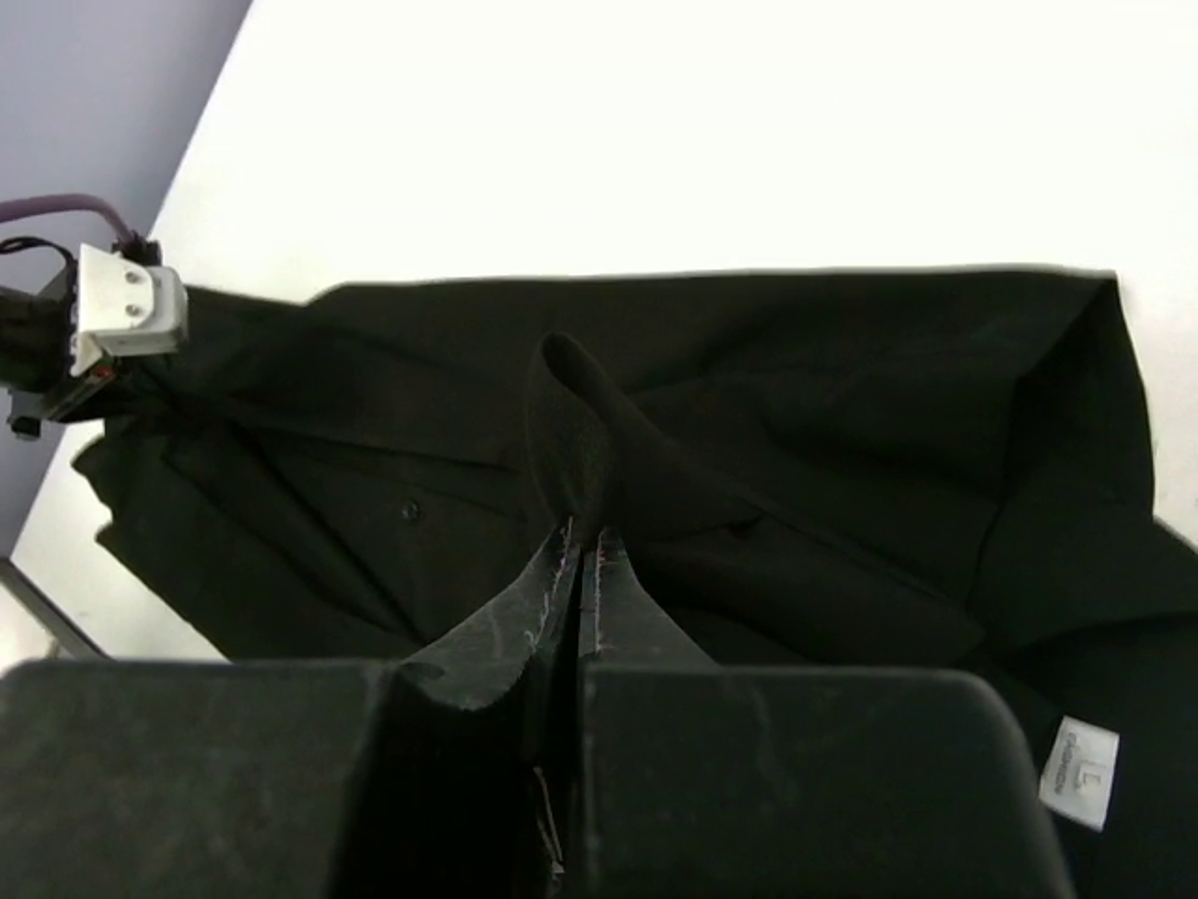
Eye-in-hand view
Prompt: I'm curious how long the small white neck label seen at (1082, 768) is. Report lengths in cm.
Response: 3.2 cm.

